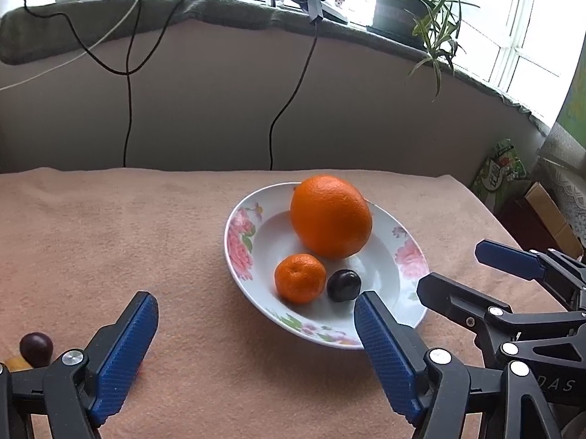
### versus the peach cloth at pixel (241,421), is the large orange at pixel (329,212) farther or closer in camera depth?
Farther.

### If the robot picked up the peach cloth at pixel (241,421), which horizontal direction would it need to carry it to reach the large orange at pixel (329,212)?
Right.

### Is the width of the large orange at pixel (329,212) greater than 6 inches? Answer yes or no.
No.

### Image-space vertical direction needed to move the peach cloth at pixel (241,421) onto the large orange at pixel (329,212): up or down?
Up.

